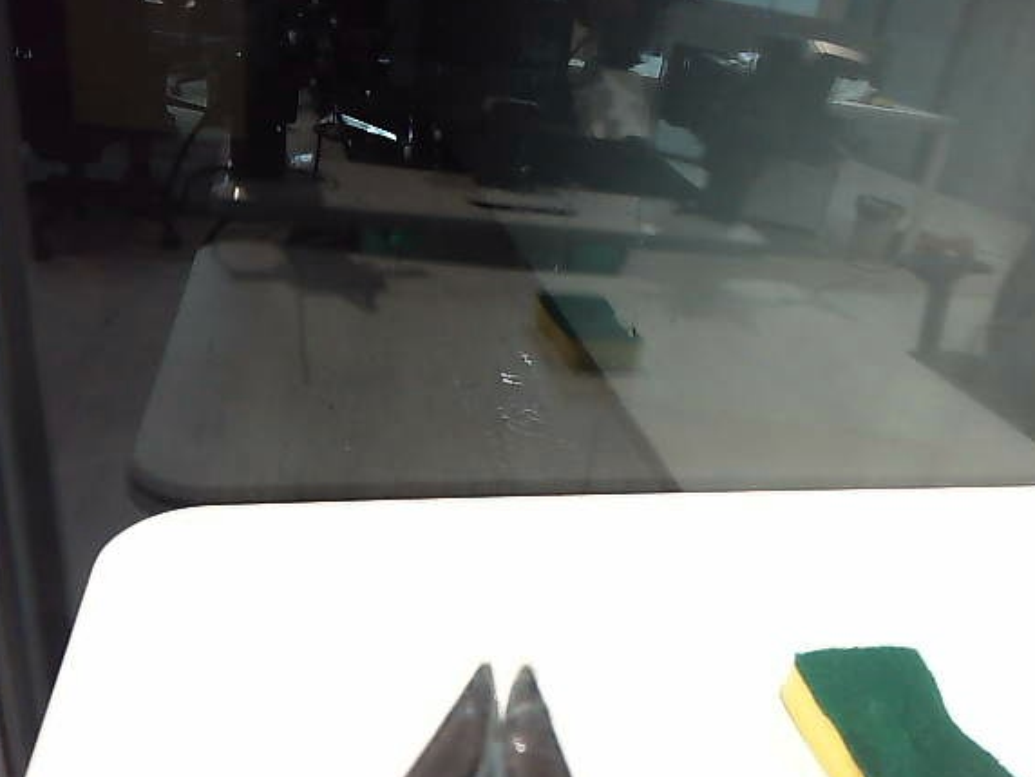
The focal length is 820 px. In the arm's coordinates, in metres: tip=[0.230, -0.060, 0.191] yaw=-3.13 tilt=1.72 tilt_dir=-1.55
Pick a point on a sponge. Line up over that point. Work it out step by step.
Sponge: at (905, 723)
Spot straight below the gripper: below the image
Error right in the image ≈ 0.173 m
Error up in the image ≈ 0.214 m
Image right, in the arm's axes = (cos(yaw), sin(yaw)) = (cos(-3.13), sin(-3.13)) = (-1.000, -0.012)
Image up, in the arm's axes = (-sin(yaw), cos(yaw)) = (0.012, -1.000)
Move = error right × image right + error up × image up = 0.173 × (-1.000, -0.012) + 0.214 × (0.012, -1.000) = (-0.170, -0.216) m
Goal = tip + move = (0.230, -0.060) + (-0.170, -0.216) = (0.060, -0.276) m
Distance to move = √((-0.170)² + (-0.216)²) = 0.275 m
Already lined up (within 0.02 m)? 0.275 ≥ 0.02, so no
